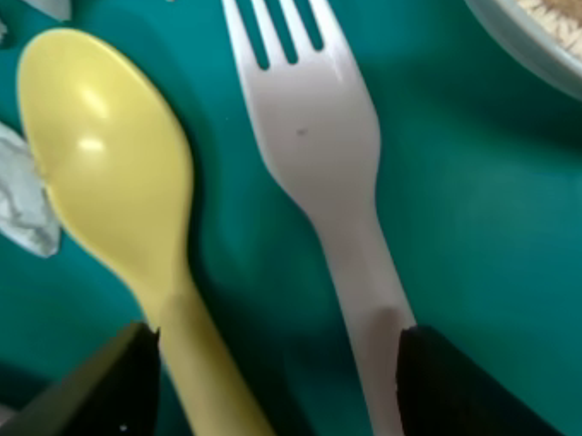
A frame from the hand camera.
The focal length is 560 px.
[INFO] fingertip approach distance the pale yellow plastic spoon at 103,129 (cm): 4.0
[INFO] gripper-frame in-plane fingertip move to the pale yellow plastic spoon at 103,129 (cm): 3.8 to the left, 2.5 up
